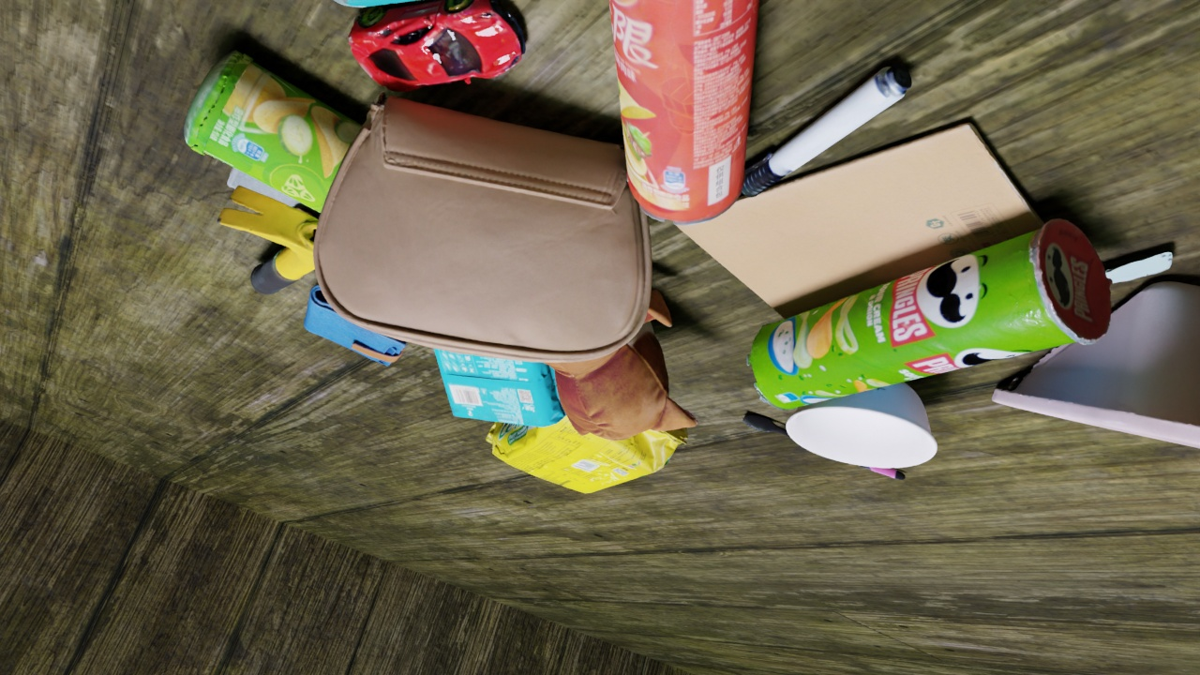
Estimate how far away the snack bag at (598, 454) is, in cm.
97.8
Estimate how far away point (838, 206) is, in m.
0.558
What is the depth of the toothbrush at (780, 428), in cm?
88.5
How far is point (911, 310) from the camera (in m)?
0.533
